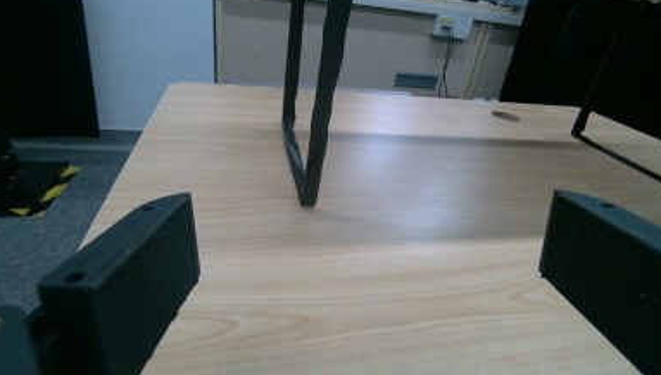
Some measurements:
* **pixel column 62, row 227 to pixel column 107, row 261 depth separation:** 44.4 inches
* **depth of pixel column 547, row 42:** 63.3 inches
* **foreground pick, pixel column 346, row 113 vs pixel column 513, row 118:** Pixel column 346, row 113
* **pixel column 472, row 239 range from camera:** 12.5 inches
* **distance from pixel column 513, row 118 to pixel column 107, row 261:** 29.0 inches
* **camera range to pixel column 654, row 182:** 19.7 inches
* **est. distance pixel column 346, row 113 to pixel column 654, row 182:** 17.0 inches
